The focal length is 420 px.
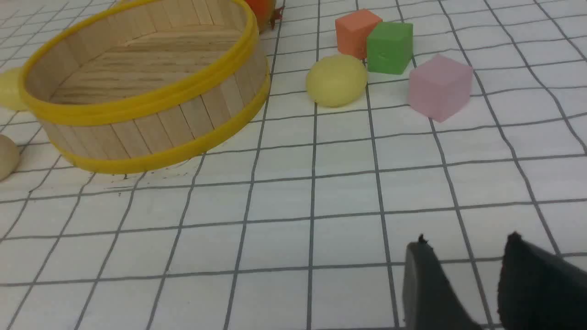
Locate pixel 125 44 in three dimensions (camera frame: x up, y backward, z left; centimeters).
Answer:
(14.3, -46.7, 19.7)

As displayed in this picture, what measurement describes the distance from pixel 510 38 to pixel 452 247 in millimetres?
256

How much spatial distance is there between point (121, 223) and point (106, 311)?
76 millimetres

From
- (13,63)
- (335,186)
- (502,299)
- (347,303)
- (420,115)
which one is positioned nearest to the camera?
(502,299)

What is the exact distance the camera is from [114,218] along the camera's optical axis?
0.331 meters

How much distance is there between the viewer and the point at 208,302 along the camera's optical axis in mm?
261

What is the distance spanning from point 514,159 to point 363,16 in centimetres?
20.4

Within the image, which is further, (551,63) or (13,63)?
(13,63)

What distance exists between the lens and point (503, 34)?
16.33 inches

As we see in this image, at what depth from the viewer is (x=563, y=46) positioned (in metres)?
0.382

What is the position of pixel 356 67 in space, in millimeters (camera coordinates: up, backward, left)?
(94, -369, -48)

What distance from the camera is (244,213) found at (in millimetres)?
308

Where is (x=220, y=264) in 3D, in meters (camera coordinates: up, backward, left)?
(-0.062, -0.280, 0.055)

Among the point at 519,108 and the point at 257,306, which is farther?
the point at 519,108

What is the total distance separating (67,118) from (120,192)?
0.072 metres

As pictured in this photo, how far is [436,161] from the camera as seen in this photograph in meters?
0.309

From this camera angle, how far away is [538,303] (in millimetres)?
88

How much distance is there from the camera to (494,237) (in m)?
0.255

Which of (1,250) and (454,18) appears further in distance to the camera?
(454,18)

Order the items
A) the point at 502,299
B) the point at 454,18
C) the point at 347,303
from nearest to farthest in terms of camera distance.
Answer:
the point at 502,299
the point at 347,303
the point at 454,18

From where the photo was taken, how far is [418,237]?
265mm

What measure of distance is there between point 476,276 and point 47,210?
345mm

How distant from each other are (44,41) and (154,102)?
41.9 centimetres
